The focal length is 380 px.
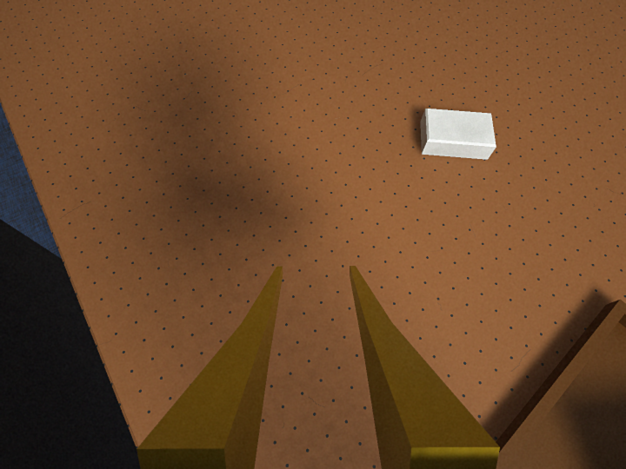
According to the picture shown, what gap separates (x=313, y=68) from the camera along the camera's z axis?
332 mm

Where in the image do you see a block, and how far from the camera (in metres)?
(457,134), 0.279 metres

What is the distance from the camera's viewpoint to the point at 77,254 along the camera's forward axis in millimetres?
254

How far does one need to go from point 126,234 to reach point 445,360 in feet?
0.726

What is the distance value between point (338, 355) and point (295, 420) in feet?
0.141

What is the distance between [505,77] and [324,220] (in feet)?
0.692

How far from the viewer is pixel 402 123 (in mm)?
306

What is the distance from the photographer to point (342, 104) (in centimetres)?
31.4

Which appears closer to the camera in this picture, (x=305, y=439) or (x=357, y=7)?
(x=305, y=439)

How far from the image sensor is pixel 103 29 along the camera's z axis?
35.1 centimetres

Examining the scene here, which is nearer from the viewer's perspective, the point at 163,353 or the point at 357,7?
the point at 163,353

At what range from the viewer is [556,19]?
364 mm

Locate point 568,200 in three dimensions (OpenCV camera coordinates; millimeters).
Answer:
(184, -25, 276)

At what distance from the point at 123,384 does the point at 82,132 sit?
0.197 metres

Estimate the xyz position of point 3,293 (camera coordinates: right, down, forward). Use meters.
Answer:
(-0.494, 0.094, 0.610)

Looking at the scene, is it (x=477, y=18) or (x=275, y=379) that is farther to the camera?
(x=477, y=18)

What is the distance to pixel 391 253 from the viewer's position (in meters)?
0.256

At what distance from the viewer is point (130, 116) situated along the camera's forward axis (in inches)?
12.04
